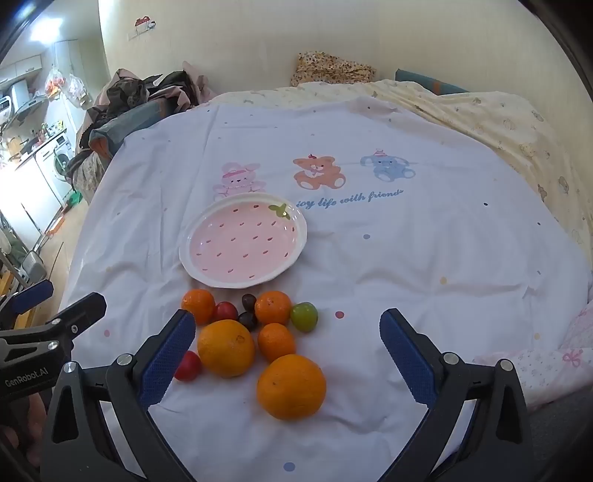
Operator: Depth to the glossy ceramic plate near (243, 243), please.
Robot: That's 359 millimeters.
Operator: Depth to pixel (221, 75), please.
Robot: That's 1190 millimeters.
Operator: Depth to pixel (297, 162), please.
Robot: That's 489 millimeters.
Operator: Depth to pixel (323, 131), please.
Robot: That's 601 millimeters.
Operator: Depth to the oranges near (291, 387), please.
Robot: That's 161 millimeters.
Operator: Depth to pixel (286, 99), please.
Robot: That's 908 millimeters.
